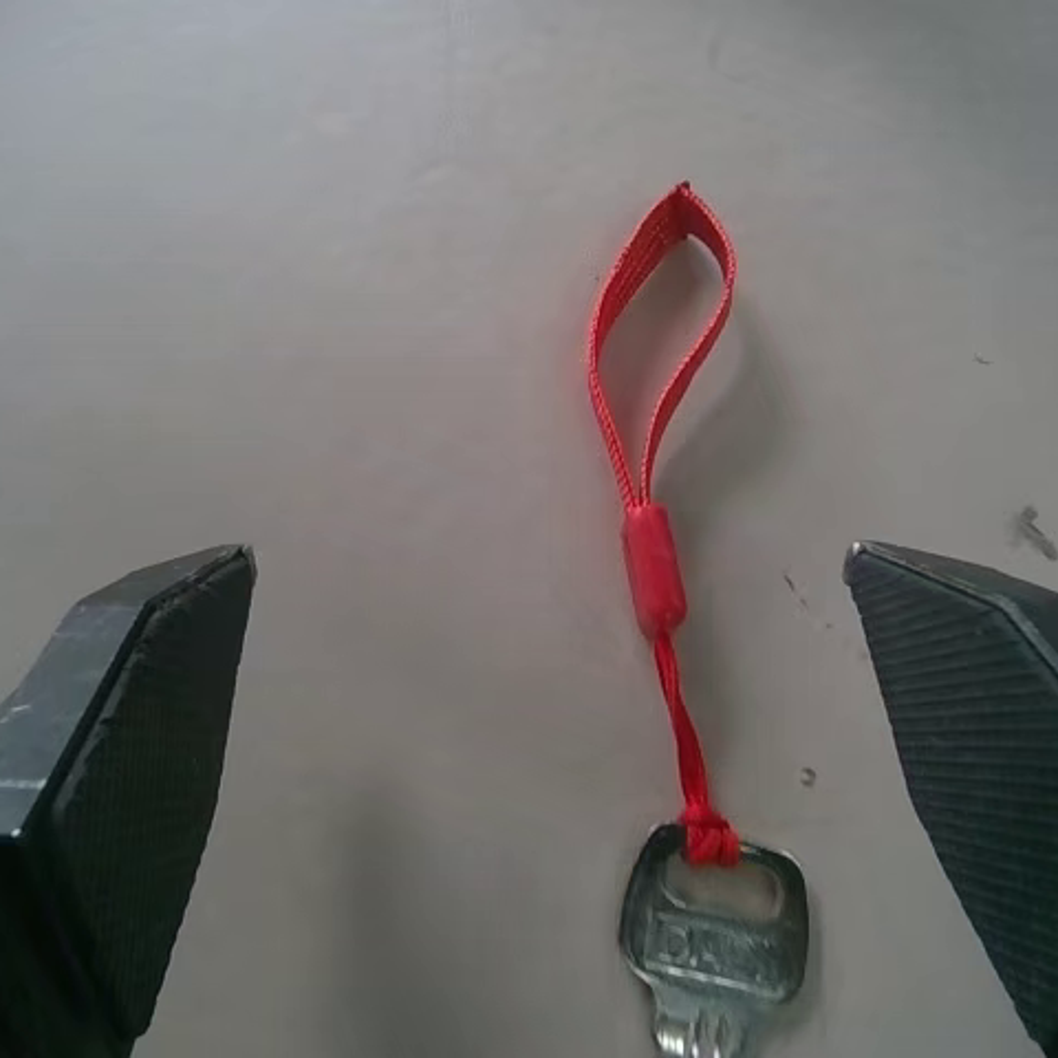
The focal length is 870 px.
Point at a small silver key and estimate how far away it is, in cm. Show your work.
Location: (721, 968)
Edge pixels: (620, 941), (807, 941)
Apparent size = 807 - 620 = 187 px
Actual size: about 2.5 cm
Depth = focal length * actual size / apparent size = 870 * 2.5 / 187 = 11.6 cm
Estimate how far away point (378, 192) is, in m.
0.159
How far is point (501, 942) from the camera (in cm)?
11.1
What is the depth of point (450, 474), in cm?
13.8
